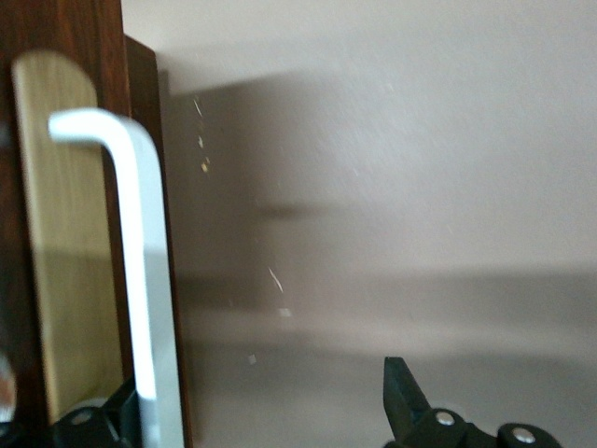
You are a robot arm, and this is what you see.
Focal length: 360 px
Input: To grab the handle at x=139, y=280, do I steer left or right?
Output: Left
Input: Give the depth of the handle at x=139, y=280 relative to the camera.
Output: 4.5 inches
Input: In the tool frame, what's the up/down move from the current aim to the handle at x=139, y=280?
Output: 2.0 inches up
